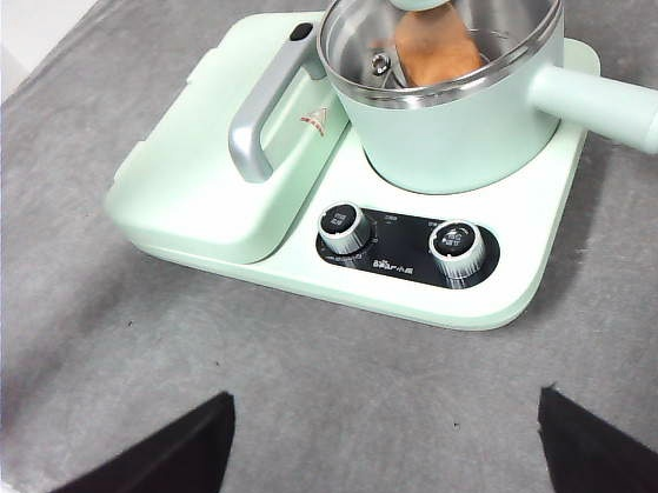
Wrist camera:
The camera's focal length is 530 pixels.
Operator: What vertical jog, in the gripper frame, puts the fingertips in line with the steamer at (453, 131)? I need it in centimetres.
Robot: up: 4.0 cm
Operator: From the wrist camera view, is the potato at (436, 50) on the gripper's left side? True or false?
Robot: false
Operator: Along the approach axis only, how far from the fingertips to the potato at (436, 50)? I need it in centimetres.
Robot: 25.6 cm
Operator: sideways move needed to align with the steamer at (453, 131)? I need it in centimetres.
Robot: right: 4.1 cm
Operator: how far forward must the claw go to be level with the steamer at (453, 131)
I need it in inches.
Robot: 9.1 in
